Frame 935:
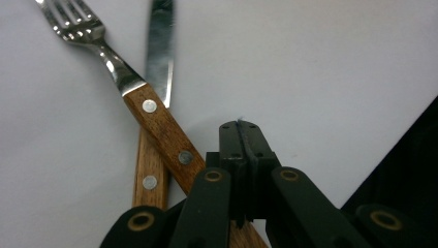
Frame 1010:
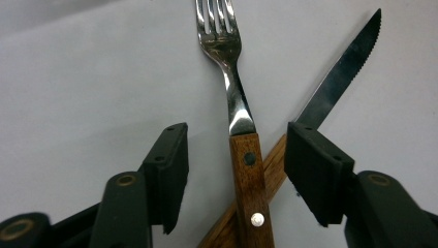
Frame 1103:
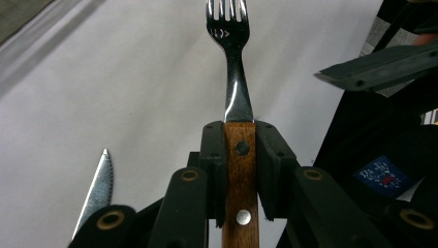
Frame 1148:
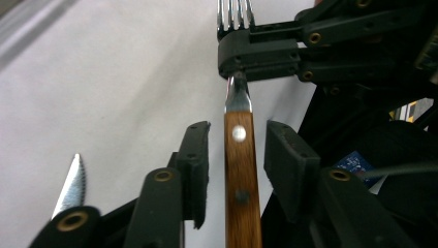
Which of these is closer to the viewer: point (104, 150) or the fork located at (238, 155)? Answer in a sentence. In the depth comparison of point (104, 150) and the fork located at (238, 155), the closer one is the fork located at (238, 155).
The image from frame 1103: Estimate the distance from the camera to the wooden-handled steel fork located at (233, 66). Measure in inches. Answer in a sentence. Measured from the camera, the wooden-handled steel fork located at (233, 66) is 3.9 inches away.
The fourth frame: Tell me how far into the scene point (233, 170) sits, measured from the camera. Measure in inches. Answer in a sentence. Along the camera's viewing axis, point (233, 170) is 3.8 inches out.
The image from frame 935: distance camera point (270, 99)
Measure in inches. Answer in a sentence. Seen from the camera, point (270, 99) lies at a depth of 5.3 inches.
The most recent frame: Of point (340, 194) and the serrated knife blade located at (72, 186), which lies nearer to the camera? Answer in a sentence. Between point (340, 194) and the serrated knife blade located at (72, 186), the one more in the foreground is point (340, 194).
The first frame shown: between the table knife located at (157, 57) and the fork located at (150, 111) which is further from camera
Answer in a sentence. Between the fork located at (150, 111) and the table knife located at (157, 57), the one that lies farther from the camera is the table knife.
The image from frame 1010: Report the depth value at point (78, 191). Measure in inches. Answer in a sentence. Point (78, 191) has a depth from the camera of 4.2 inches.
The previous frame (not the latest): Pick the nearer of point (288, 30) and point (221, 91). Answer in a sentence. Of point (288, 30) and point (221, 91), the one in front from the camera's view is point (221, 91).
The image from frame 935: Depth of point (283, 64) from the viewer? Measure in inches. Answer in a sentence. The camera is separated from point (283, 64) by 5.8 inches.
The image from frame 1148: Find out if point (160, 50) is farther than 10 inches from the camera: no
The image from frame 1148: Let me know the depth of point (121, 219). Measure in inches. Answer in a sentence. The camera is separated from point (121, 219) by 2.6 inches.
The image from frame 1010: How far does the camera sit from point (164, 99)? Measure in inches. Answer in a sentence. The z-distance from the camera to point (164, 99) is 4.8 inches.
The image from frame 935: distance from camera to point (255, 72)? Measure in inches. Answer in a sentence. The estimated depth of point (255, 72) from the camera is 5.6 inches.
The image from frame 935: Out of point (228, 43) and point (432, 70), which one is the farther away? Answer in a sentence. Depth comparison of point (228, 43) and point (432, 70): the farther is point (432, 70).
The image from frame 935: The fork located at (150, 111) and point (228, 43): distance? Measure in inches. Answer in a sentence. The actual distance between the fork located at (150, 111) and point (228, 43) is close to 3.2 inches.
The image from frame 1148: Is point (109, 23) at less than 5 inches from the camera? no
